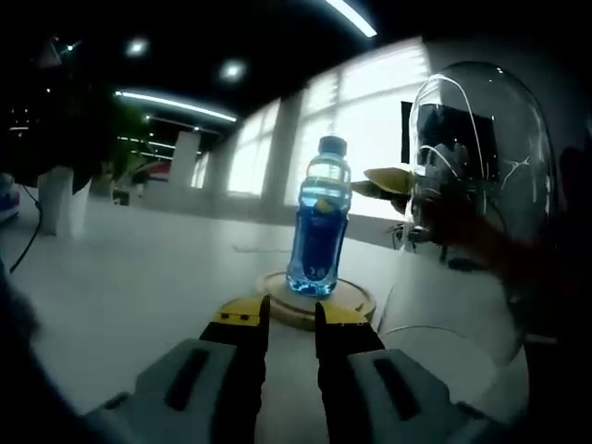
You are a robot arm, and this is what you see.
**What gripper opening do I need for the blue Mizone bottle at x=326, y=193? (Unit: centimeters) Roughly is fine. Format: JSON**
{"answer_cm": 6}

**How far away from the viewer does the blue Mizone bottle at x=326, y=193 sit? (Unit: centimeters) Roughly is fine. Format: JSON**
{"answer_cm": 23}

